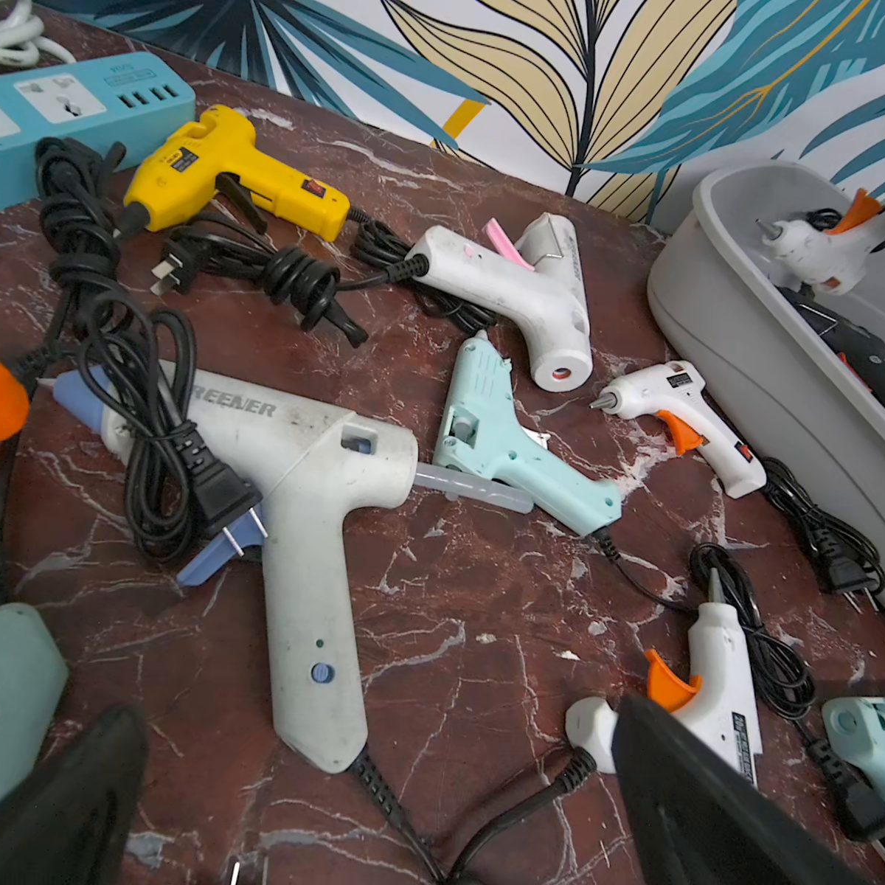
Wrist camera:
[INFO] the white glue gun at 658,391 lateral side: right
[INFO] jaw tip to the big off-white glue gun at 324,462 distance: 137 millimeters
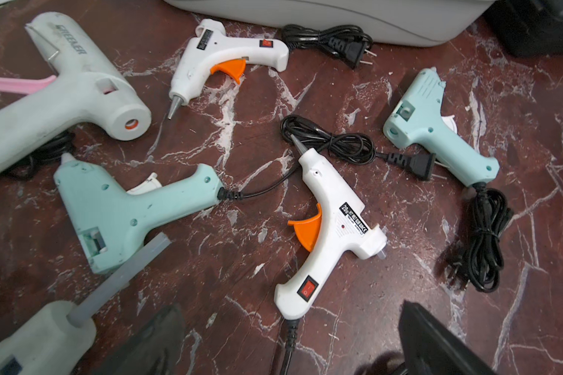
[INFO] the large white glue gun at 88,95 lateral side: left
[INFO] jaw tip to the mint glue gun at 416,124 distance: 230 millimeters
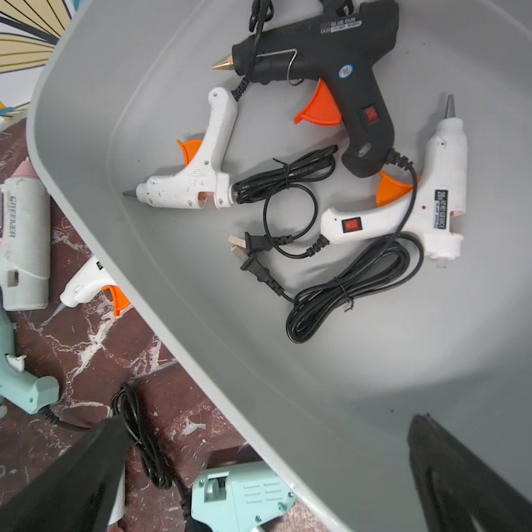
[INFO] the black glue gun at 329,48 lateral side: right
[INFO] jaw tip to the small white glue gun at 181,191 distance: 239 millimeters
